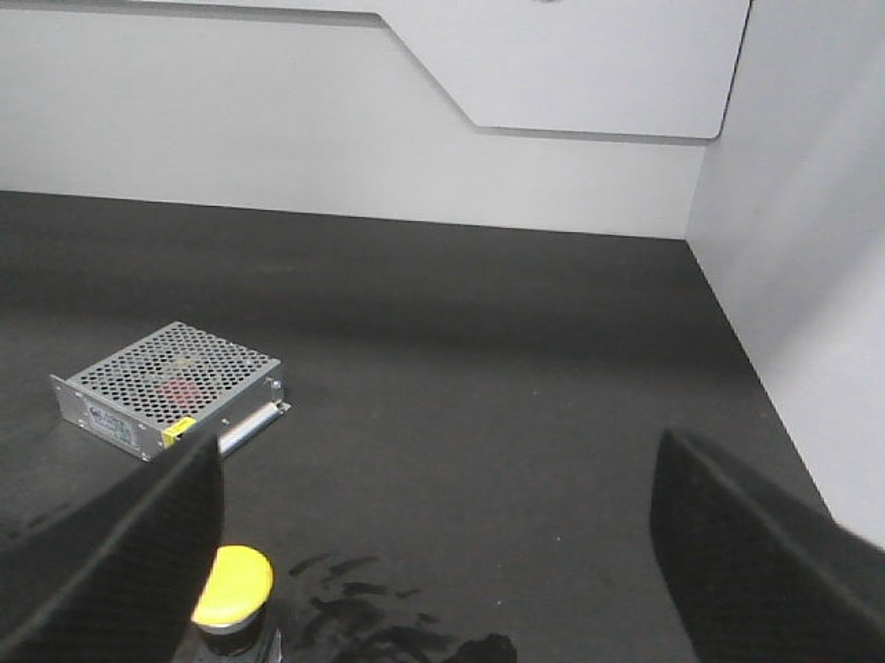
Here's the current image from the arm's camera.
What lateral and vertical jog brings the TCP onto the line toward the yellow button at [241, 579] in millimetres? Reply in plain English.

81 millimetres left and 142 millimetres down, roughly.

How much farther forward along the approach axis is the yellow button at [241, 579] than the fingertips in millimetres? Reply in plain English.

Close to 132 millimetres.

